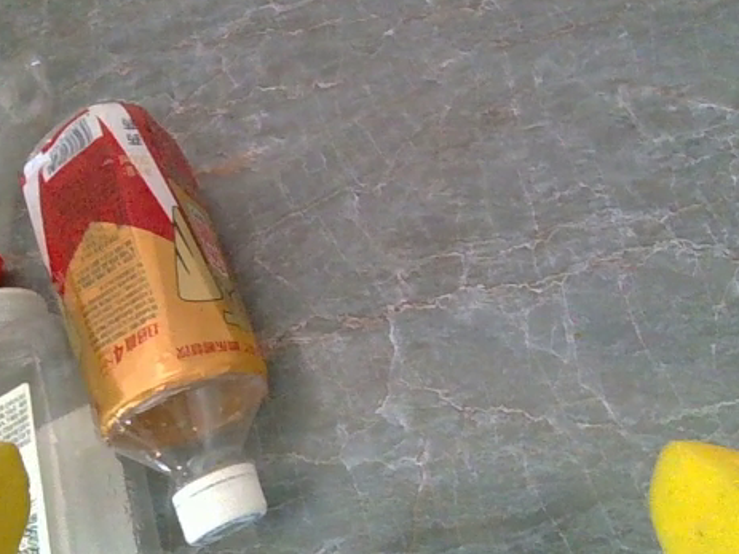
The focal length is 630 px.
Operator: How much distance separates the camera from the red-and-gold bottle at pixel (147, 313)? Answer in a sentence.
Robot: The estimated depth of the red-and-gold bottle at pixel (147, 313) from the camera is 8.7 inches.
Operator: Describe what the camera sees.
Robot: A plastic bottle with a red and gold wrapper and a white cap lies on a grey, marble-patterned surface. A pale, translucent item with a white label is partly visible at the left edge. Yellow gripper tips show at the lower left and lower right, and most of the surface is empty.
Operator: From the camera, how far is the spot at (347, 489)? Answer in a sentence.
Robot: The spot at (347, 489) appears at a camera distance of 9.7 inches.
Operator: I'm wondering how far the red-and-gold bottle at pixel (147, 313) is from the spot at (166, 211). Answer in a sentence.
Robot: The red-and-gold bottle at pixel (147, 313) lies at a distance from the spot at (166, 211) of about 1.8 inches.
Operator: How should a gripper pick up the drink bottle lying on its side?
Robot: Close the fingers gently across the middle of its body so the plastic isn't crushed.
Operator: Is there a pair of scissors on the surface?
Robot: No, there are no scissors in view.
